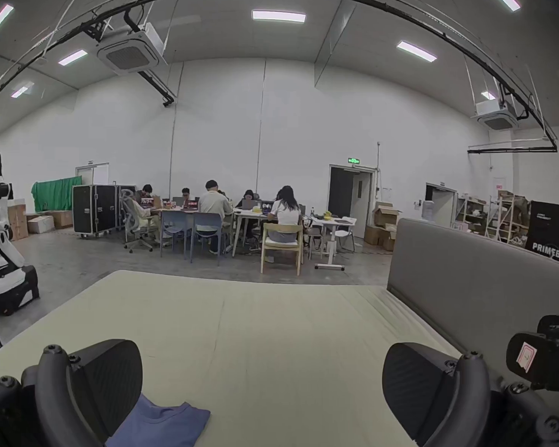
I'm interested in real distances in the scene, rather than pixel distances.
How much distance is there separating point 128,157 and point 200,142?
2428 mm

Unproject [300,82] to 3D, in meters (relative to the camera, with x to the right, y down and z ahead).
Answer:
(0.670, -4.234, 5.626)

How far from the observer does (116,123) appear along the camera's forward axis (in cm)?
521.7

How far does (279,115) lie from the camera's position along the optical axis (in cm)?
571.8

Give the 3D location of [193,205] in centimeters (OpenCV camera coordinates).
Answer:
(-165.6, -37.3, 398.3)

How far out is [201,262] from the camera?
3209mm

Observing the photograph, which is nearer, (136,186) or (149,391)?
(149,391)

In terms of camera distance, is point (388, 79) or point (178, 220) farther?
point (388, 79)

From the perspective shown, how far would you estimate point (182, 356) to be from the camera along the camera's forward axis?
2.051ft

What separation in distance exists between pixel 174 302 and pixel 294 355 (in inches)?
26.89

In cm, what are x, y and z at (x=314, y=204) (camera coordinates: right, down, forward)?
(100.2, -53.8, 613.7)

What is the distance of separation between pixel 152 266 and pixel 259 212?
206.2cm

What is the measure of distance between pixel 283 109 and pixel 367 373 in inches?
250.67

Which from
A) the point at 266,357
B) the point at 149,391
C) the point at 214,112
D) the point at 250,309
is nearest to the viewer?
the point at 149,391

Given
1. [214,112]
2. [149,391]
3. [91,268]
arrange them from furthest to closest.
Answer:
1. [214,112]
2. [91,268]
3. [149,391]

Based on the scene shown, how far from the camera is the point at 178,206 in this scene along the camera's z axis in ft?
13.615

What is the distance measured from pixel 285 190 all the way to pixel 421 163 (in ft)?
19.525

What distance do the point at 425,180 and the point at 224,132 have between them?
668.4 centimetres

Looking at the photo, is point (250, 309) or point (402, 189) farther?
point (402, 189)

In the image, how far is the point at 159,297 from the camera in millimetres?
1017

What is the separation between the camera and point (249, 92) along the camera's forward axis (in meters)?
5.547

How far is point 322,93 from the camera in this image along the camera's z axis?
5.722 m

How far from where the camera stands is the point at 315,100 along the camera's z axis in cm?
574.4
